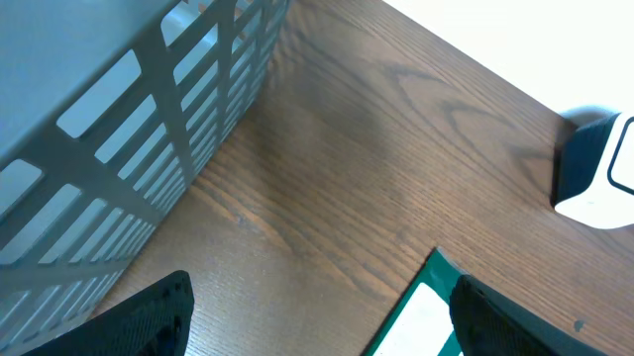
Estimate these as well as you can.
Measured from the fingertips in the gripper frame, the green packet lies 99 mm right, 208 mm down and 149 mm forward.
